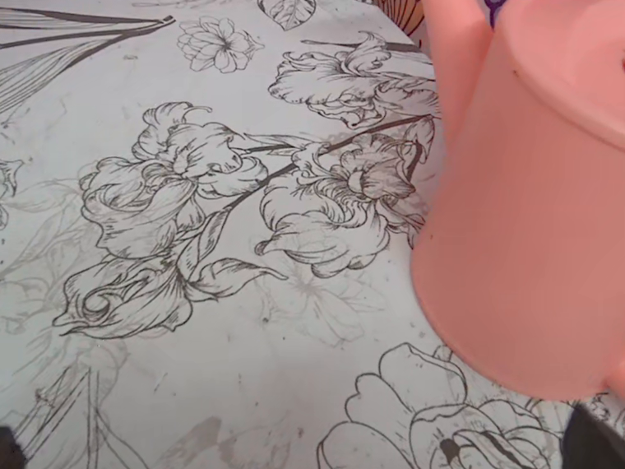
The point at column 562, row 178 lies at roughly 165 mm from the camera.
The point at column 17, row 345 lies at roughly 214 mm from the camera.
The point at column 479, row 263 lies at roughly 209 mm from the camera.
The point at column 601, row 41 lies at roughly 174 mm from the camera.
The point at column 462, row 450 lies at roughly 216 mm from the camera.
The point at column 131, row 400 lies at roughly 208 mm from the camera.
